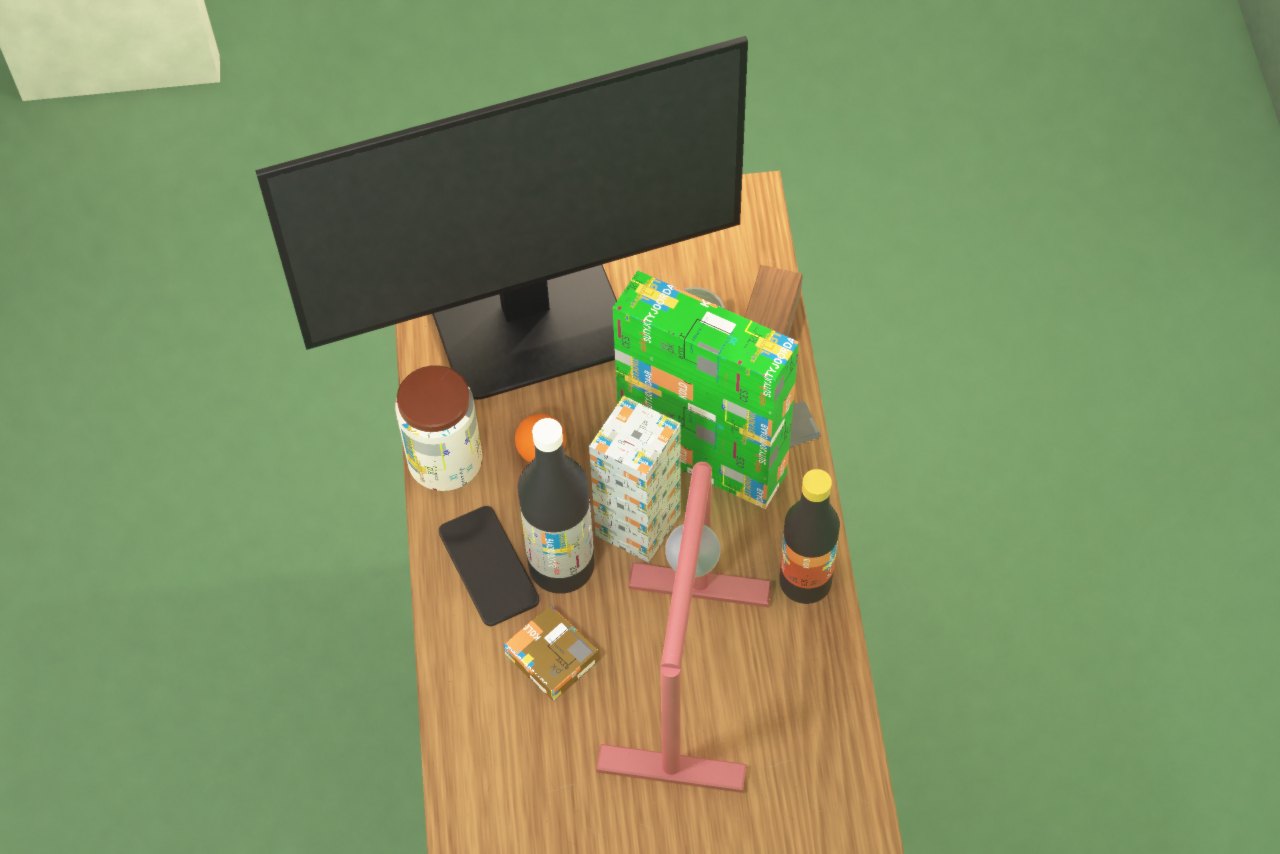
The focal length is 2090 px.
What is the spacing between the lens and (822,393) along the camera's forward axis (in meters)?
3.315

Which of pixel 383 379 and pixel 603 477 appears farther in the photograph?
pixel 383 379

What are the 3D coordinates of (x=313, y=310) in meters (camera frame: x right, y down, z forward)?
(-0.373, -0.133, 2.390)

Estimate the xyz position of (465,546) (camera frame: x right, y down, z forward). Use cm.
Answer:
(-20.0, 13.7, 240.6)

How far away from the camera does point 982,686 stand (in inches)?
120.34

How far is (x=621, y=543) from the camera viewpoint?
239.8 cm

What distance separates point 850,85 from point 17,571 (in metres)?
1.606

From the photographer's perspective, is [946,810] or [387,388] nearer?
[946,810]

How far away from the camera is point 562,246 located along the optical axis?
244.8 centimetres

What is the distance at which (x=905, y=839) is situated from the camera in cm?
294.1

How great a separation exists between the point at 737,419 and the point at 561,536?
232 millimetres

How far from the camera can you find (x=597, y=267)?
2.599 metres

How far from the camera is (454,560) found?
94.39 inches

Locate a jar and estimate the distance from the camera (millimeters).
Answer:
[439, 428], 2332 millimeters

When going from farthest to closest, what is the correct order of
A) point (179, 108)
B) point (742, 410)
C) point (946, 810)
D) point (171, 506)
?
point (179, 108)
point (171, 506)
point (946, 810)
point (742, 410)

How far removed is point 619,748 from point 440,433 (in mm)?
402

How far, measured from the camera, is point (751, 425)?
2290 millimetres

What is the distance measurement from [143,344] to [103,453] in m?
0.206
